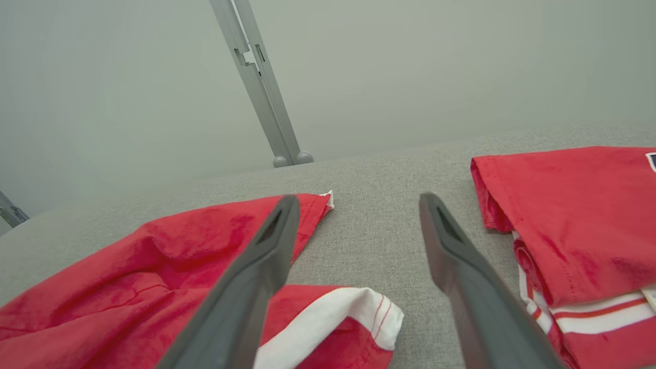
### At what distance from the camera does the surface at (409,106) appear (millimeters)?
It's 648 mm away.

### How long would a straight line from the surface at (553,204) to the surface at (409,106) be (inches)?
Straight line: 18.5 in.

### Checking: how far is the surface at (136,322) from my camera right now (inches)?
Somewhere near 8.2 in.

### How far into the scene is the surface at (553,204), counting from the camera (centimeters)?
About 21.6 cm from the camera.

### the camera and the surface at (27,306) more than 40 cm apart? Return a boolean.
false

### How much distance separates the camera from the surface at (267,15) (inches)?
23.5 in from the camera.

